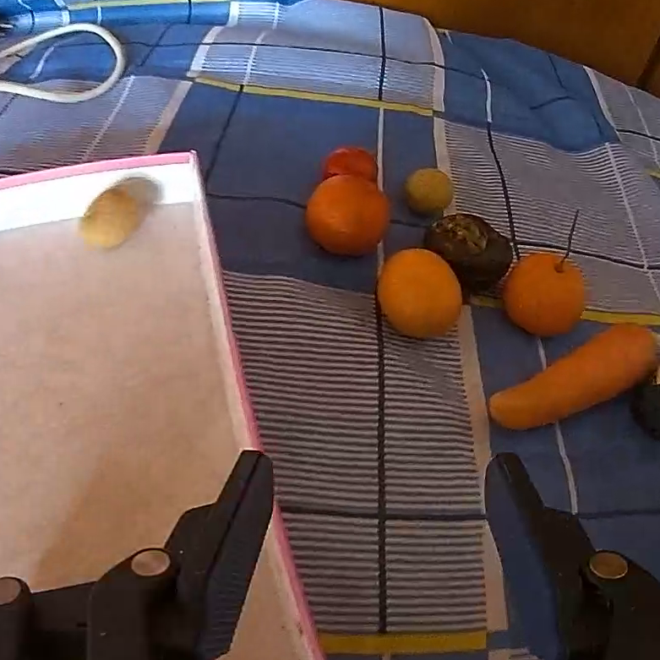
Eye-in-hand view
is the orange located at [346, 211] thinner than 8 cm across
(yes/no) yes
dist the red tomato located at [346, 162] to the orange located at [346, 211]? approximately 4.7 cm
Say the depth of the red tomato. approximately 26.1 cm
